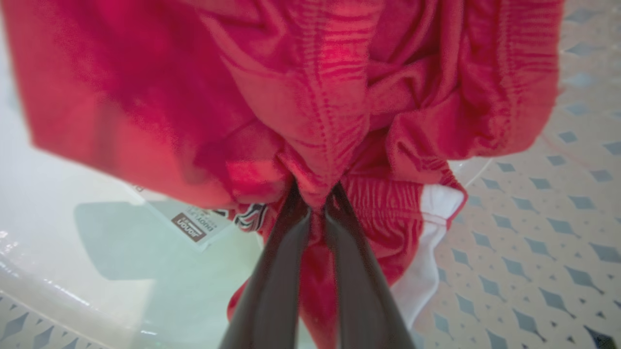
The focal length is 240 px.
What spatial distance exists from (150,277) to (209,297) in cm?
3.7

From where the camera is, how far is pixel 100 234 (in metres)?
0.12

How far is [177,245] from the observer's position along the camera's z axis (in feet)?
0.43

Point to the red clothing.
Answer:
(311, 97)

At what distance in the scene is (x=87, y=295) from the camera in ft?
0.39

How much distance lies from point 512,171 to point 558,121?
3.0 cm

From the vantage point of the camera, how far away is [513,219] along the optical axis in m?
0.11

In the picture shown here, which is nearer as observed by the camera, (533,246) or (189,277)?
(533,246)

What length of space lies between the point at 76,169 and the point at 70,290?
0.06 meters

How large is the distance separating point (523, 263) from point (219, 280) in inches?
6.32

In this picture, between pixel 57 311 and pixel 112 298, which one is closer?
pixel 57 311

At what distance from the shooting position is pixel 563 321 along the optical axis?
3.18 inches

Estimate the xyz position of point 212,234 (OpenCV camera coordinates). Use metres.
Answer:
(-0.055, 0.038, 0.134)

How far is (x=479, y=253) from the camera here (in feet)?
0.38

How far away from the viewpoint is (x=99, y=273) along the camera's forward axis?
12.4 centimetres

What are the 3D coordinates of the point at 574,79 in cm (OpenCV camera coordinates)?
(11.0, -3.7, 9.2)

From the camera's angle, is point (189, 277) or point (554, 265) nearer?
point (554, 265)

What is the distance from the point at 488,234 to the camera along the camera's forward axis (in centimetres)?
11.6
